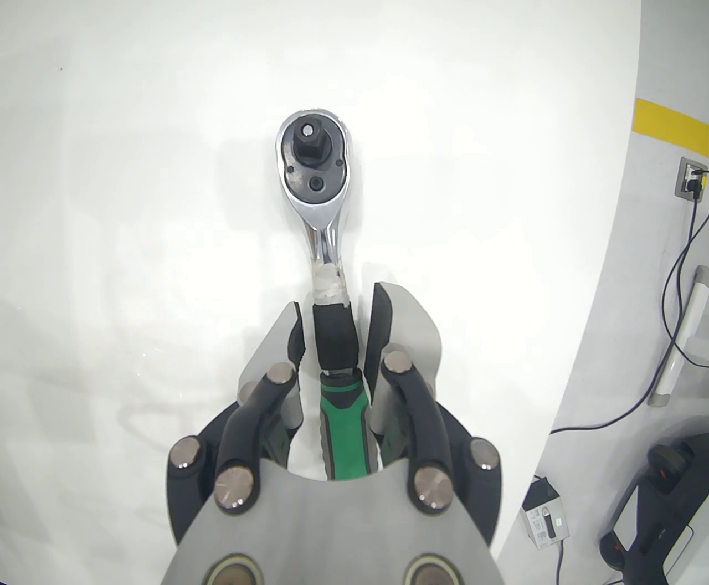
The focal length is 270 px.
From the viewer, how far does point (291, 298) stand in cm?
13.7

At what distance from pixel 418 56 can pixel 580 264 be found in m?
0.126

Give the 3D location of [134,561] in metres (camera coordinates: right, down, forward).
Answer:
(-0.165, 0.208, 0.192)

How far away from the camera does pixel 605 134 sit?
11.3 centimetres

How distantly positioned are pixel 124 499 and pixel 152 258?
17.3 cm

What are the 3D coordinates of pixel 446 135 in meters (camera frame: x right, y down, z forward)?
(0.045, -0.072, 0.115)

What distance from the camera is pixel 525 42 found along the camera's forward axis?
0.343ft

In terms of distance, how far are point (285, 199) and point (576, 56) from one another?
0.150m

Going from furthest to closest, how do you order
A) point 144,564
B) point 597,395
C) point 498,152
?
point 597,395 → point 144,564 → point 498,152

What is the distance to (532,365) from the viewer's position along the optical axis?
5.63 inches

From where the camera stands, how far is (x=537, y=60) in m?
0.106

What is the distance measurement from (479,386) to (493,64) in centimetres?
15.8

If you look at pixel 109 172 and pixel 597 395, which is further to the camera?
pixel 597 395

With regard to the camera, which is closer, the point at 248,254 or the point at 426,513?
the point at 426,513

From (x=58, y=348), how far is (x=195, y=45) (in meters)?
0.177

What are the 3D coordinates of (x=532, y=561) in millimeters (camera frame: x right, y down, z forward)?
(734, 1036, 958)

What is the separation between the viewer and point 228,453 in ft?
0.206

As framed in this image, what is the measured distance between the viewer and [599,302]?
0.734m

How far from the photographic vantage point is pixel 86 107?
113mm

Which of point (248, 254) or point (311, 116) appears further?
point (248, 254)

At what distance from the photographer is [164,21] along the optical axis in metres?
0.104

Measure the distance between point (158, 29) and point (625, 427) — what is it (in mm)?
1362

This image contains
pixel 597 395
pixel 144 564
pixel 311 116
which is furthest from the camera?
pixel 597 395
